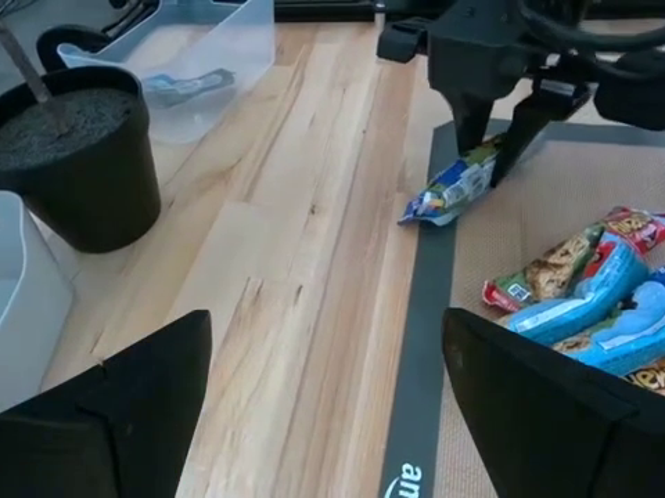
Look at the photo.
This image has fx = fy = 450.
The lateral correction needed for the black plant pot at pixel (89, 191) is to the left.
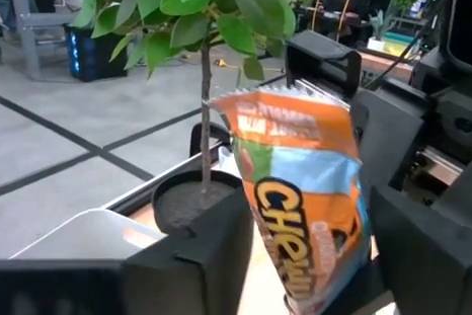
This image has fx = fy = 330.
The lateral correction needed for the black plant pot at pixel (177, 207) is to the left.
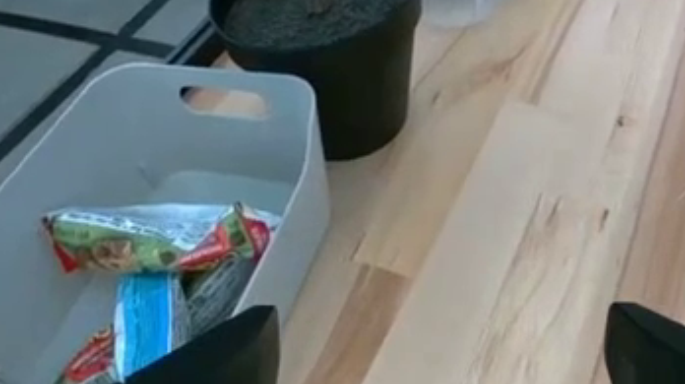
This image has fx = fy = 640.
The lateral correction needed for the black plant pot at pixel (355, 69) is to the left.
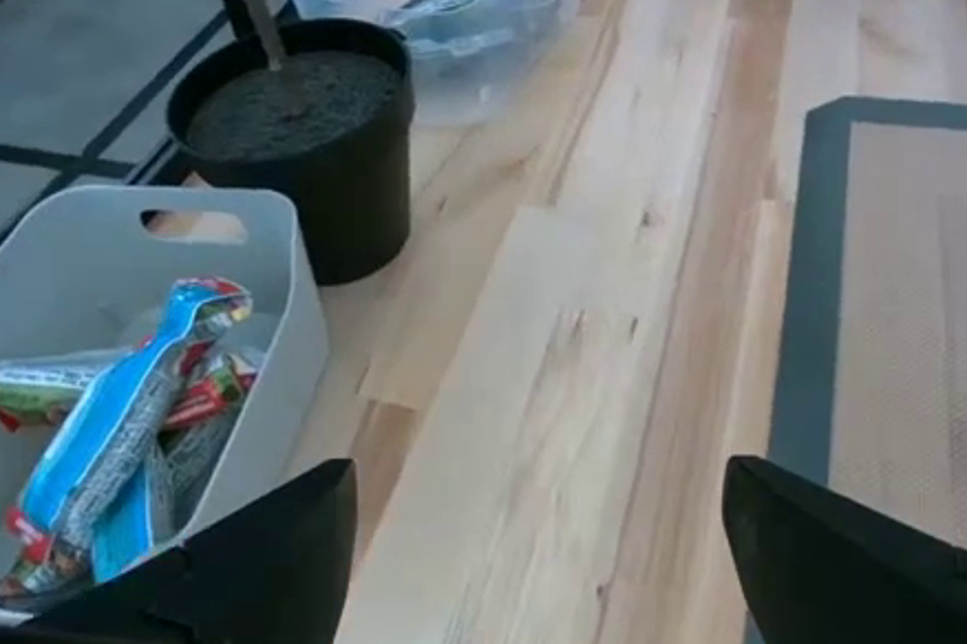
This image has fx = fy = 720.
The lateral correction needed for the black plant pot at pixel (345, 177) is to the left.
